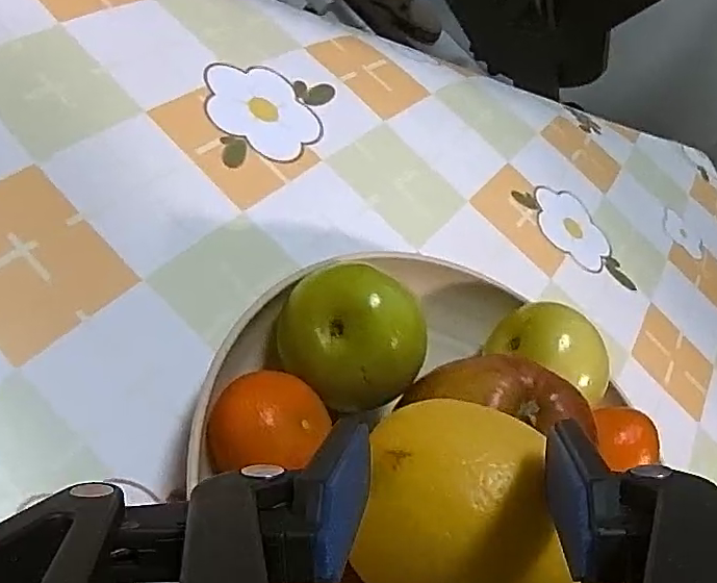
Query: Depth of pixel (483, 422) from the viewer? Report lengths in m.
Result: Approximately 0.165 metres.
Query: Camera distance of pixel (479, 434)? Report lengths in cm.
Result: The depth is 16.2 centimetres.
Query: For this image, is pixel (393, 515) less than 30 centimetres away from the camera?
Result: Yes
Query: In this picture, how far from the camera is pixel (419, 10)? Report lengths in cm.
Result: Depth: 141.1 centimetres.
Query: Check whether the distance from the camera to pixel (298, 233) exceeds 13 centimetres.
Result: Yes
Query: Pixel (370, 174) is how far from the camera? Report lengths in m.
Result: Around 0.329 metres.
